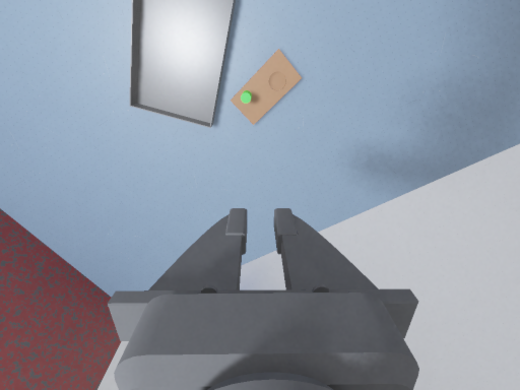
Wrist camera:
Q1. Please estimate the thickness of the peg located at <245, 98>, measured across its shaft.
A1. 1.7 cm

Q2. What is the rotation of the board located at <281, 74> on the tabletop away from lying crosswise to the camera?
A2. 43 degrees

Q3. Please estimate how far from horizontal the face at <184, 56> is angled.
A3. 0 degrees

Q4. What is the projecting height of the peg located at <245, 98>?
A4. 3.9 cm

